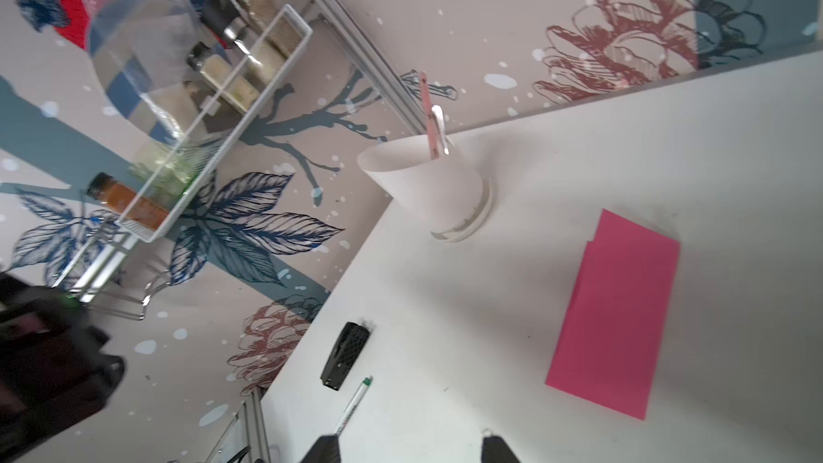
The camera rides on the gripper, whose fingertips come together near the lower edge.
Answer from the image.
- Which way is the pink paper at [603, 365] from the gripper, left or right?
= right
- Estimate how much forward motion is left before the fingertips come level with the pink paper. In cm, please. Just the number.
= 13.0
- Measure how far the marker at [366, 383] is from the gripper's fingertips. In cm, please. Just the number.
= 38.3
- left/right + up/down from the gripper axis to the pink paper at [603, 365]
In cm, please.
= right: 15.6 / down: 8.5
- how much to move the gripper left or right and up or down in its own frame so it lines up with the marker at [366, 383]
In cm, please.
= left: 6.2 / down: 25.3
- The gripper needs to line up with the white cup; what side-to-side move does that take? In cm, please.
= right: 4.2
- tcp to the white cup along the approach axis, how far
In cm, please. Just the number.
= 35.8
